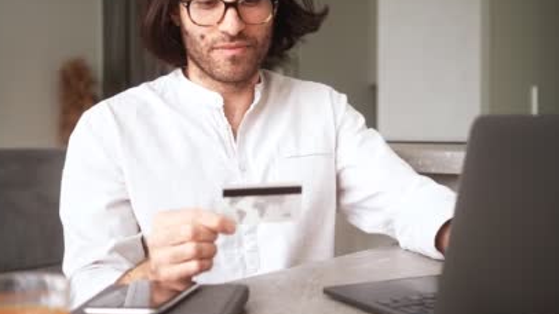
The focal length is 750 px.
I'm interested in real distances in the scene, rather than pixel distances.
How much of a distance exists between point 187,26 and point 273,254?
1.56 ft

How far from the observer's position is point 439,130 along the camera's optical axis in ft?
12.2

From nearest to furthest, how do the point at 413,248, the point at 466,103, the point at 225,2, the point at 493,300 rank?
1. the point at 493,300
2. the point at 413,248
3. the point at 225,2
4. the point at 466,103

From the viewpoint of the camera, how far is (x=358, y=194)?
5.14ft

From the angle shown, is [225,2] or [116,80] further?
[116,80]

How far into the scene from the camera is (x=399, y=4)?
12.4ft

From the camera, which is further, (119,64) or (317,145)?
(119,64)

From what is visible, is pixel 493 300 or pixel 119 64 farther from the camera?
pixel 119 64

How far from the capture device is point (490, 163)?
2.17 feet

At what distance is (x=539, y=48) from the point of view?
3.95 m

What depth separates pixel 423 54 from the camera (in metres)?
3.72

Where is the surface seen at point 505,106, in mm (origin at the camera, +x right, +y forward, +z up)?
(1149, 3747, 254)

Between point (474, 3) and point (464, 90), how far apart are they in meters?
0.42

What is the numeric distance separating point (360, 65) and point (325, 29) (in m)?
0.47

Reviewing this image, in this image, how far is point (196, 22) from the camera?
1.47m

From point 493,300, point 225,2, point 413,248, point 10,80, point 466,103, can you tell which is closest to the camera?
point 493,300

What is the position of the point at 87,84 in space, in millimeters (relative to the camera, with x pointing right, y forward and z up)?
(-1451, 5717, 548)

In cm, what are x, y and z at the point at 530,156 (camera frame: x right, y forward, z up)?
(23, 68, 0)

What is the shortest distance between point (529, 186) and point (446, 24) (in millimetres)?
3082

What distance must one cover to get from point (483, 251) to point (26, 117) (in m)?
5.23

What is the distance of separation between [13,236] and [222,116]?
1005mm

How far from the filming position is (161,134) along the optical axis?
1459 millimetres

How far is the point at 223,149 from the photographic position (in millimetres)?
1484
